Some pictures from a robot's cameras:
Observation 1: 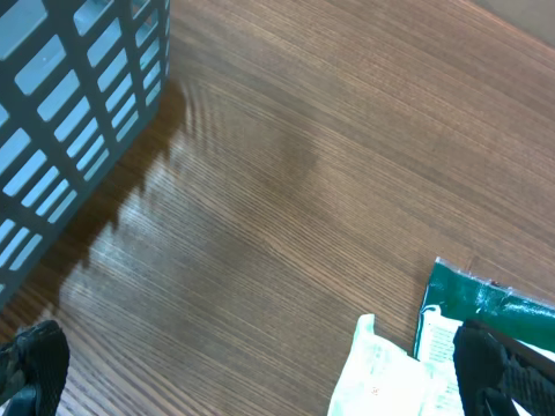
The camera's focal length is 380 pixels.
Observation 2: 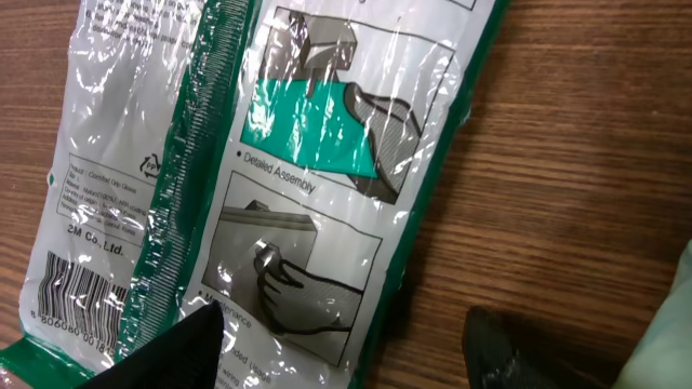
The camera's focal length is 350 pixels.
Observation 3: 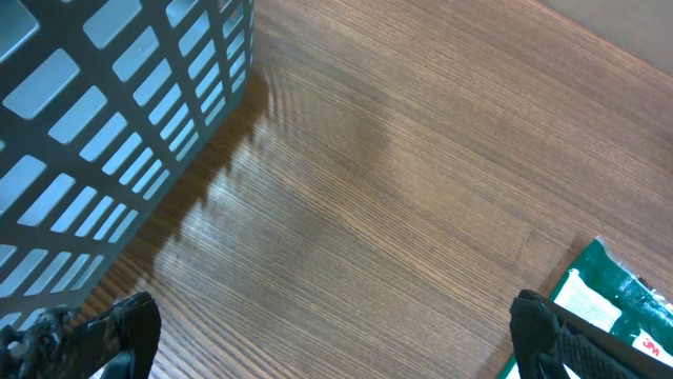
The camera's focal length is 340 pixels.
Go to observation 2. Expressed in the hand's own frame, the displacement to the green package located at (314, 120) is 0.8 centimetres to the left, 5.0 centimetres up and 2.1 centimetres forward.
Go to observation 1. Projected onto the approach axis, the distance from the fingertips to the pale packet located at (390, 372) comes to 13.6 centimetres.
